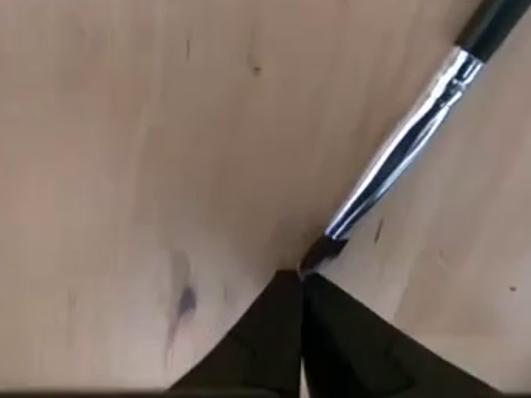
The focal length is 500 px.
In the end effector's own frame, reaching the silver ferrule takes a move of 0.7 in right, 1.5 in up and 0.5 in back.
